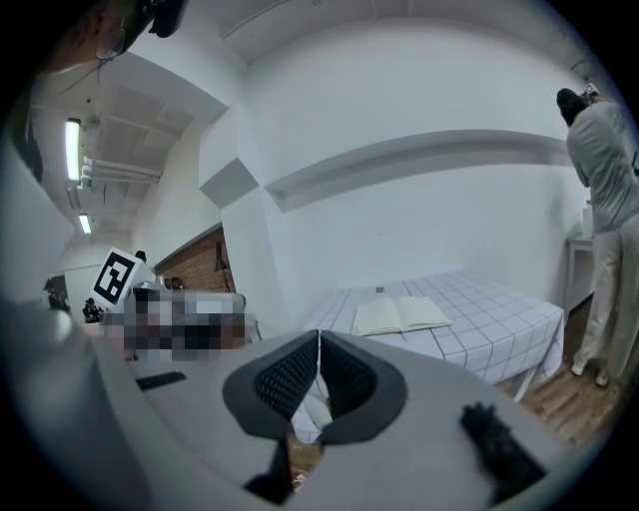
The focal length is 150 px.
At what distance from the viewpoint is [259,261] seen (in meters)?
0.85

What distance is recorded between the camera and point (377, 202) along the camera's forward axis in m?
0.79

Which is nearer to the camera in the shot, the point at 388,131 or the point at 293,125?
the point at 388,131

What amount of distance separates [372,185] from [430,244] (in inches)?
18.06

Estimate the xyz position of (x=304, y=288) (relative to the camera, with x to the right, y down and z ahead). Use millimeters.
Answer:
(-115, 232, 994)

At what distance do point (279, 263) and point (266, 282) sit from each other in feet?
0.46

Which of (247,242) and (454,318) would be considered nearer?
(454,318)

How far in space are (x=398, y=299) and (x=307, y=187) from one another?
81.4cm

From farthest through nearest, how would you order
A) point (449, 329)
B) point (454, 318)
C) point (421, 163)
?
point (421, 163)
point (454, 318)
point (449, 329)

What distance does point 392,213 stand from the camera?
76.8cm

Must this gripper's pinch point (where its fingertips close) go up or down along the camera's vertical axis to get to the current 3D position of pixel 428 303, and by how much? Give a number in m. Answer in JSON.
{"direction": "down", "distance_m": 0.119}

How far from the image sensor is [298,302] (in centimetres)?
93.4

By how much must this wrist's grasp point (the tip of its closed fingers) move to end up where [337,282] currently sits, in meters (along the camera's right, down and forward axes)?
(0.110, 0.122, 0.807)

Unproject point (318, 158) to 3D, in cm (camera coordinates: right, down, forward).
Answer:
(-1.7, -50.5, 71.1)

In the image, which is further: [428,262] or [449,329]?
[428,262]

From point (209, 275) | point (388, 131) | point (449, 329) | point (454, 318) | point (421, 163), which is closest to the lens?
point (449, 329)

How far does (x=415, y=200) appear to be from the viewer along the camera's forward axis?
28.27 inches

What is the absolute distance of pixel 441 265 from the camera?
27.81 inches

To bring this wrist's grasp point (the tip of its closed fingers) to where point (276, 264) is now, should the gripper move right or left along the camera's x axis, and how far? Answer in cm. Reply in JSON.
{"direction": "left", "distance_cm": 24.4}

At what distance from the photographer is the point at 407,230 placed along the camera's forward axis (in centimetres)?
75.2

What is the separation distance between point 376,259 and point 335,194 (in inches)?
17.83

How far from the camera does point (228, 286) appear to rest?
1090 millimetres

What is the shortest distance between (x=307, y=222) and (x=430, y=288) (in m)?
0.77

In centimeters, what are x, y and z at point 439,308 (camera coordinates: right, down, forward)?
(39.0, 17.9, 40.5)

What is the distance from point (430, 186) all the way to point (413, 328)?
75.3 centimetres

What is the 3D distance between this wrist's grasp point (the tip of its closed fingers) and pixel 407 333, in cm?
37.3

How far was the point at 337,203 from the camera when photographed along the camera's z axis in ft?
2.82
